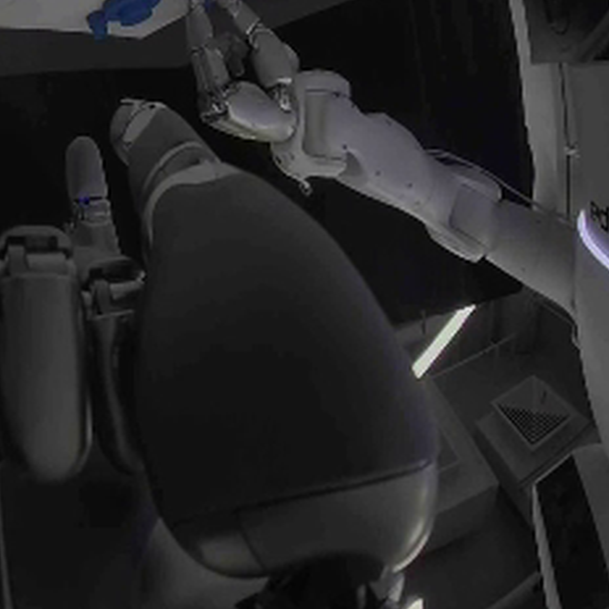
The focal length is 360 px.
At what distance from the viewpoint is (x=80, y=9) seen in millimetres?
221

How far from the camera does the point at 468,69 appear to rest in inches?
51.50

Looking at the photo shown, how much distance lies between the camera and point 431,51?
4.188 ft

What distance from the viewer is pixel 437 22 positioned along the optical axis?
123.0 centimetres

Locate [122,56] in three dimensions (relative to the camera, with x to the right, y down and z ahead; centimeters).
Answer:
(-27.3, -31.3, 44.1)

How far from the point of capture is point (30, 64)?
11.23 inches

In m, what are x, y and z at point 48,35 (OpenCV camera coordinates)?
(-0.251, -0.220, 0.246)

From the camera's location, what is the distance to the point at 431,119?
4.482ft

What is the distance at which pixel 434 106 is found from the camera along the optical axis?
4.465 ft

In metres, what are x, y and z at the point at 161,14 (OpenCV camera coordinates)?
(-0.154, -0.275, 0.332)

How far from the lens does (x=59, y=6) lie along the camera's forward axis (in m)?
0.196

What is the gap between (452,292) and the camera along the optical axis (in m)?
1.742
